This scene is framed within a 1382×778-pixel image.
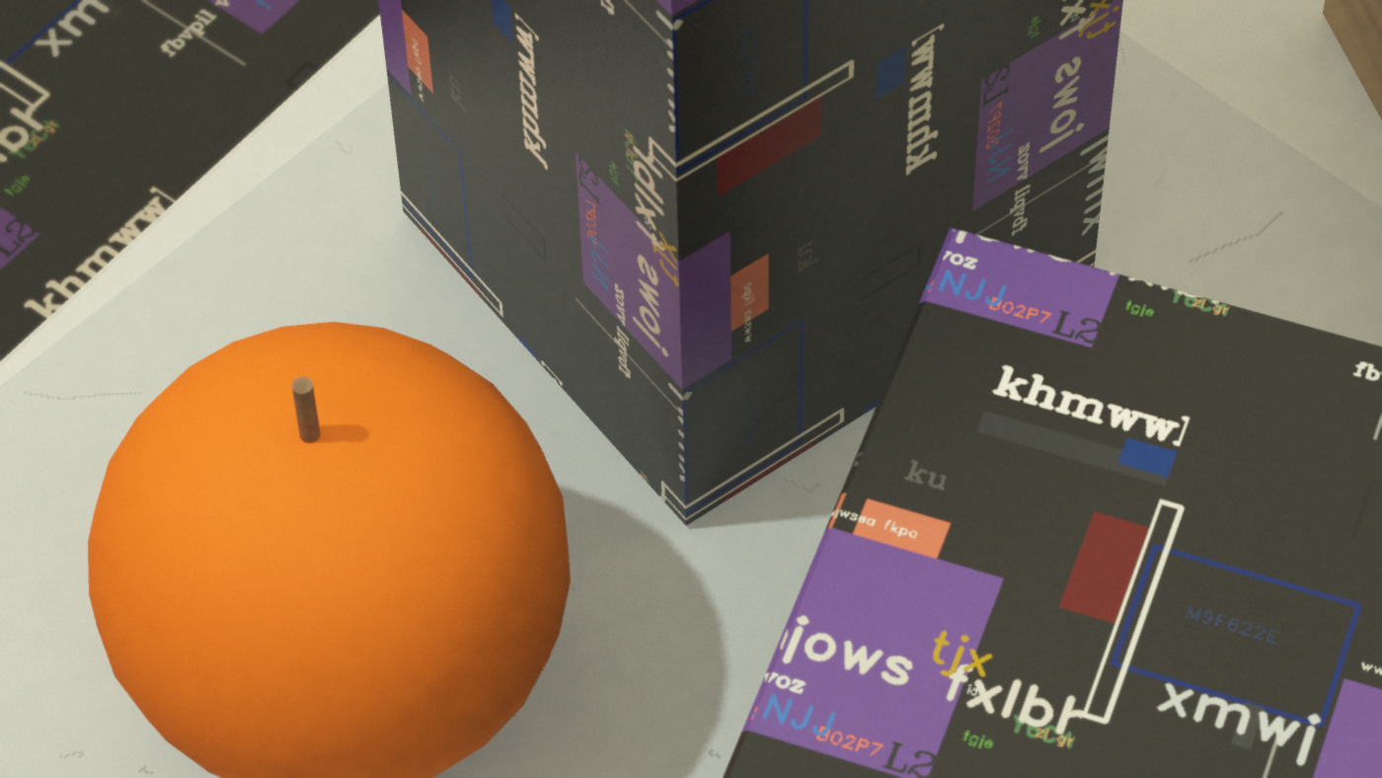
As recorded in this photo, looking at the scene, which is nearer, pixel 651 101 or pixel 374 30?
pixel 651 101

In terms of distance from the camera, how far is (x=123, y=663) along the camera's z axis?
0.494m

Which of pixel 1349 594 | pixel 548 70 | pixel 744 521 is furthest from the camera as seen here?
pixel 744 521

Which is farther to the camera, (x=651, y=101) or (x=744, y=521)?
(x=744, y=521)

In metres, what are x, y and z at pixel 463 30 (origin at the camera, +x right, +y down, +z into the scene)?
(-0.029, -0.046, 0.515)

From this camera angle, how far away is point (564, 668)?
53.0cm

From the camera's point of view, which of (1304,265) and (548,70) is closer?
(548,70)

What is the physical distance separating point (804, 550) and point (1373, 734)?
114 mm

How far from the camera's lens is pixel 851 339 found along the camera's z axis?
53.5cm

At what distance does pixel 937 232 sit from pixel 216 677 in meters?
0.114

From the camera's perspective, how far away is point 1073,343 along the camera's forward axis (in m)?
0.476

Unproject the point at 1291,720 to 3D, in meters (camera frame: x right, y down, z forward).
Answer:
(0.066, 0.036, 0.445)

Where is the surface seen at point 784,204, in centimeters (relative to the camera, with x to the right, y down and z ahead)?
(1.1, -2.3, 50.1)

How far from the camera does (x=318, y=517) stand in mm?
479

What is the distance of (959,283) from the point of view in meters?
0.481

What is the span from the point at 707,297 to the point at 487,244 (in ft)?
0.181

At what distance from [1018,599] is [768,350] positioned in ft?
0.257

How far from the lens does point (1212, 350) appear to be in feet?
1.558

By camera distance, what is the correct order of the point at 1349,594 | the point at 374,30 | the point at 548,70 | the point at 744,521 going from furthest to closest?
1. the point at 374,30
2. the point at 744,521
3. the point at 548,70
4. the point at 1349,594

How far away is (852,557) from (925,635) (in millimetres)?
13

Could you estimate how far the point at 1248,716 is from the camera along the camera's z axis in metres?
0.446

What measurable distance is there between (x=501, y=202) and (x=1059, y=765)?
0.132 meters

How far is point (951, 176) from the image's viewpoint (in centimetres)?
52.2
